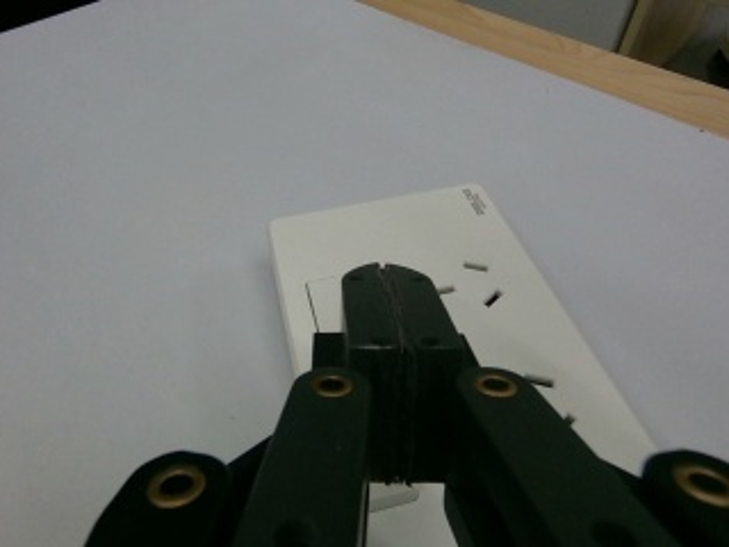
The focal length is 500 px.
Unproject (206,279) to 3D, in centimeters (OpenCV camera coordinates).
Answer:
(-6.3, 0.2, 19.4)

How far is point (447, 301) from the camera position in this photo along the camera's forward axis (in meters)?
0.156

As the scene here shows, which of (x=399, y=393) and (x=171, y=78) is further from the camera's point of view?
(x=171, y=78)

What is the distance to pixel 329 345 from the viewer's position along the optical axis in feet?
0.294

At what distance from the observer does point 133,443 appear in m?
0.150

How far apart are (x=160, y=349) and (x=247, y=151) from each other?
11.9cm

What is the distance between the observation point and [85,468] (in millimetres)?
144

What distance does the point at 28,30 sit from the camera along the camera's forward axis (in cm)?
34.6

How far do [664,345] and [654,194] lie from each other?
0.084 meters

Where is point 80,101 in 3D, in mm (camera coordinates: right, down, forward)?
(-168, -102, 282)

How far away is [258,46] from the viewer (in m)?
0.326

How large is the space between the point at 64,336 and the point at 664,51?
5.795 ft

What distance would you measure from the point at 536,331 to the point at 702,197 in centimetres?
13.7

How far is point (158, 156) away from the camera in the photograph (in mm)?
247

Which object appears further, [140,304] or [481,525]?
[140,304]

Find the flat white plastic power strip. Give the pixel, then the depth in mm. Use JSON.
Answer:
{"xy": [509, 336], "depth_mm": 148}

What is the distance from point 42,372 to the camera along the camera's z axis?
0.165 meters

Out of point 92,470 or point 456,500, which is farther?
point 92,470
